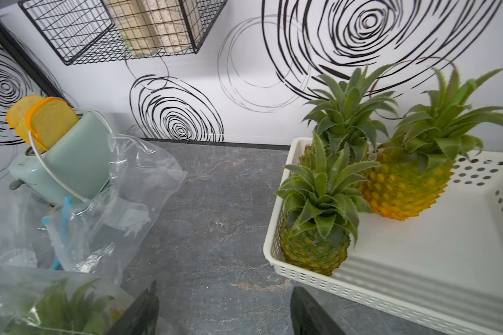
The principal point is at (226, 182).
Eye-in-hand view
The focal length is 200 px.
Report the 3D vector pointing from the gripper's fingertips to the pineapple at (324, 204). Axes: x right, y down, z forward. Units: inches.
[4.2, -1.1, 4.8]

